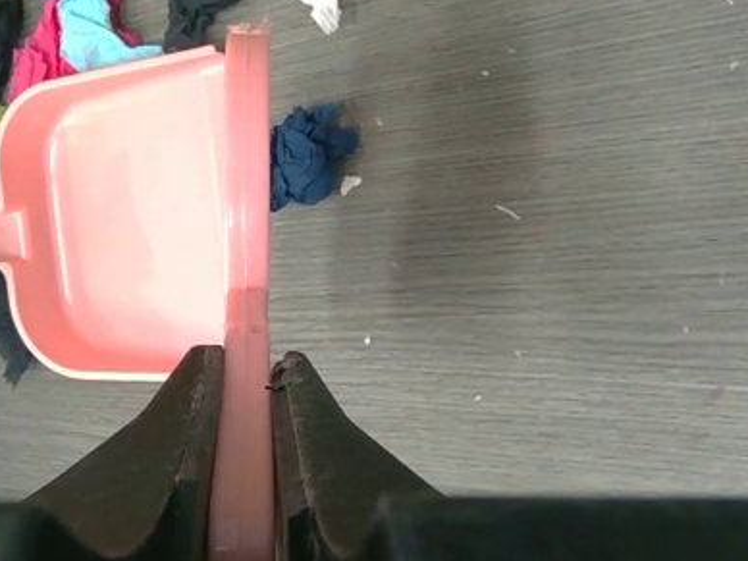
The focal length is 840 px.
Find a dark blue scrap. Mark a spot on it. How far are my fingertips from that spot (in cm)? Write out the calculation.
Where the fingertips would meet: pixel (243, 370), depth ≈ 14.9 cm
Dark blue scrap: pixel (313, 143), depth ≈ 32.2 cm
Forward = object depth − fingertip depth = 32.2 − 14.9 = 17.3 cm
Right of the fingertips ≈ 2.4 cm
Down from the fingertips ≈ -6.6 cm
Total distance = √(forward² + right² + down²) = √(17.3² + 2.4² + (-6.6)²) = 18.7 cm
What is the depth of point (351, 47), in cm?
32.8
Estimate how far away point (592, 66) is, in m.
0.279
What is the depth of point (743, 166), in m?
0.257
